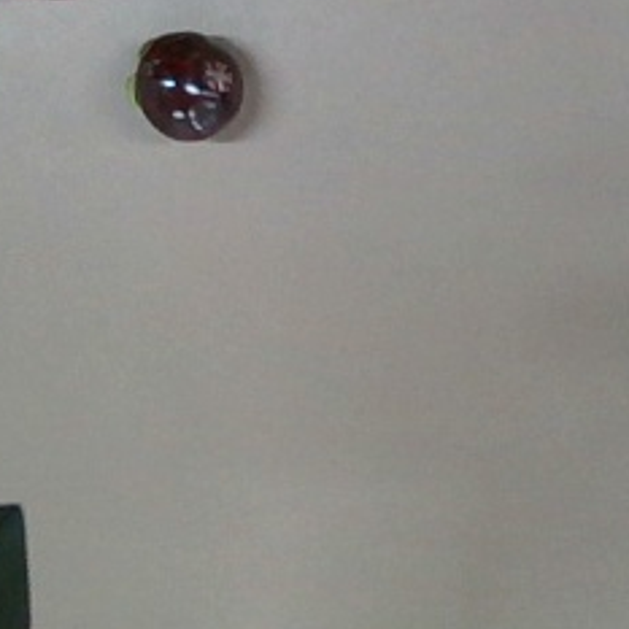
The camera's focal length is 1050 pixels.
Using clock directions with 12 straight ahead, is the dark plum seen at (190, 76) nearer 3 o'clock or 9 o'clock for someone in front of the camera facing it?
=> 3 o'clock.
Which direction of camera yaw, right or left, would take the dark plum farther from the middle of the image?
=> Right.
